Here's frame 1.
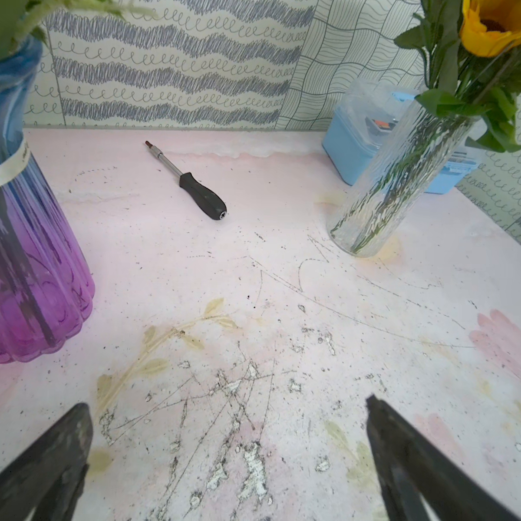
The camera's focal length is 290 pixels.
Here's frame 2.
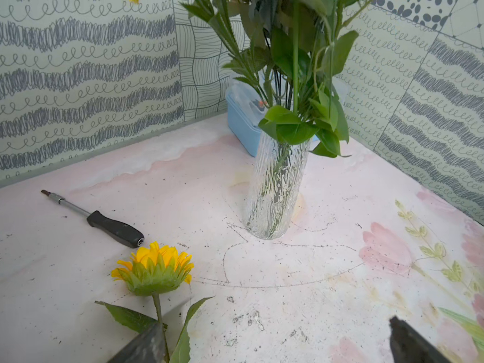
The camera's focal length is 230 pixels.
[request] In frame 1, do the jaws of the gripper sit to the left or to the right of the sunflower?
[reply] Left.
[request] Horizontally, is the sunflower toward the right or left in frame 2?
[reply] Left.
